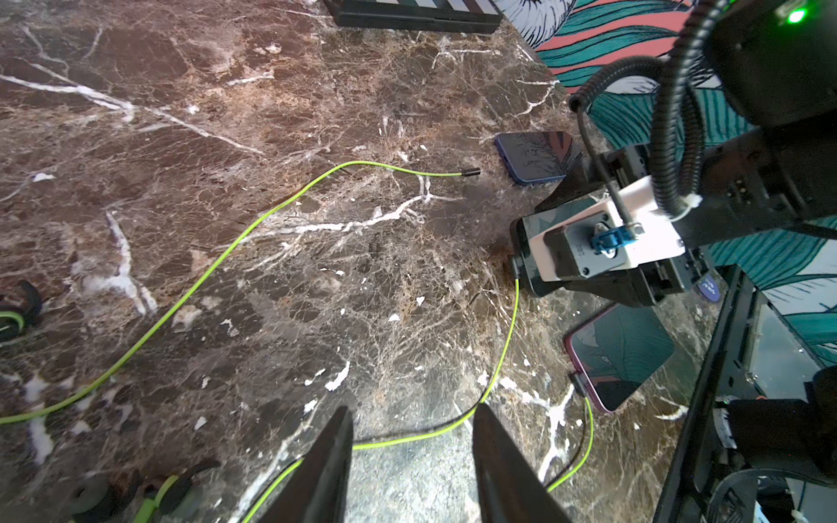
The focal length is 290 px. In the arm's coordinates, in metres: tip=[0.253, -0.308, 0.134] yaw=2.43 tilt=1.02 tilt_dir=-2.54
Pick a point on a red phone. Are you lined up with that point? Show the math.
Red phone: at (620, 345)
Going straight down, the gripper lands at: (341, 421)
Error right in the picture ≈ 0.281 m
Error up in the picture ≈ 0.064 m
Picture right, in the arm's axes = (cos(yaw), sin(yaw)) = (cos(2.43), sin(2.43)) = (-0.757, 0.653)
Picture up, in the arm's axes = (-sin(yaw), cos(yaw)) = (-0.653, -0.757)
Move = error right × picture right + error up × picture up = 0.281 × (-0.757, 0.653) + 0.064 × (-0.653, -0.757) = (-0.255, 0.135) m
Target = tip + move = (0.253, -0.308) + (-0.255, 0.135) = (-0.002, -0.173) m
Distance to move = √((-0.255)² + 0.135²) = 0.289 m
Lined up (within 0.02 m)? 0.289 ≥ 0.02, so no
